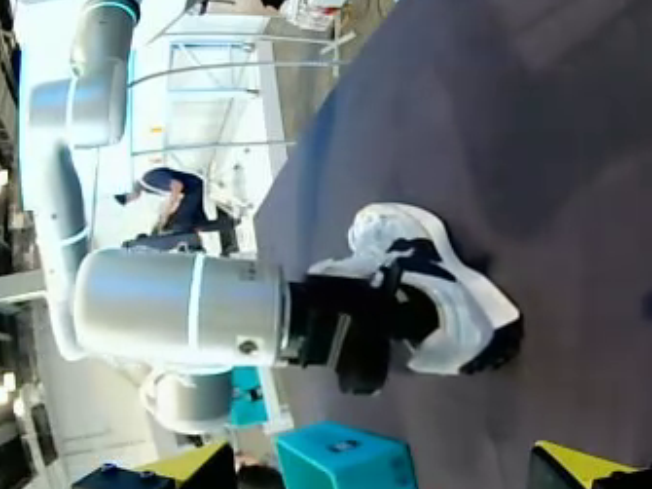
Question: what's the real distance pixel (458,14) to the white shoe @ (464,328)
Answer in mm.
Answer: Straight line: 372 millimetres.

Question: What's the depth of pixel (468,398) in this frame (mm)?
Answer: Roughly 469 millimetres.

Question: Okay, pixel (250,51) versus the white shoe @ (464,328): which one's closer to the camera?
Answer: Pretty sure it's the white shoe @ (464,328).

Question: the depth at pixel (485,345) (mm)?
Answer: Looks like 387 millimetres.

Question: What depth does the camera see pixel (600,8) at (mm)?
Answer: 263 millimetres.

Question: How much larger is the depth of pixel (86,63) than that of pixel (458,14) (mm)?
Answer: Roughly 122 millimetres.

